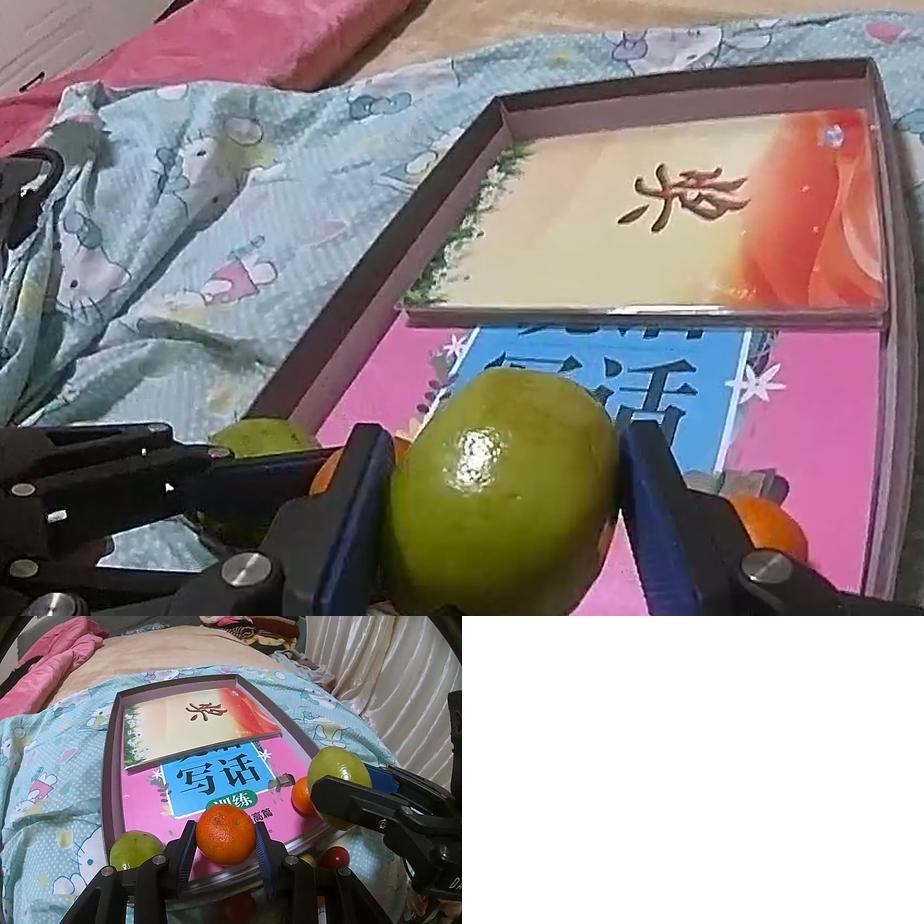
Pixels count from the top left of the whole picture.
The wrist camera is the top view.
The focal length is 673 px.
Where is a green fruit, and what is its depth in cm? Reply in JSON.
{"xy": [501, 513], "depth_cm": 9.4}
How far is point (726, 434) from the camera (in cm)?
20.1
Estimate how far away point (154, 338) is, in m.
0.363
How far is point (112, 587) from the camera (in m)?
0.107
